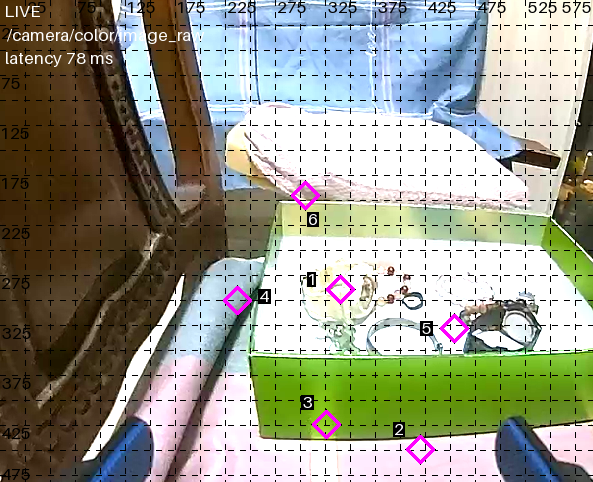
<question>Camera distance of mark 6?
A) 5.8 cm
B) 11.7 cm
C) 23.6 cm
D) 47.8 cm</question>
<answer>D</answer>
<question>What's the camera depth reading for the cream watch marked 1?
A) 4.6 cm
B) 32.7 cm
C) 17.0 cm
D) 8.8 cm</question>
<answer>B</answer>
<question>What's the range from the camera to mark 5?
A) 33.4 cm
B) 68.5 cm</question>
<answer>A</answer>
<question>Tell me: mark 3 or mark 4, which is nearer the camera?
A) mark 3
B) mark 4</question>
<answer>A</answer>
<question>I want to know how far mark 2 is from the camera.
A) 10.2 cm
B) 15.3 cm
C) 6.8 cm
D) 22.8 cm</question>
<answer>D</answer>
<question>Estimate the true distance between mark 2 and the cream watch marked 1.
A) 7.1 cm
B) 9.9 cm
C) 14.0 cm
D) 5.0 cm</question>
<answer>C</answer>
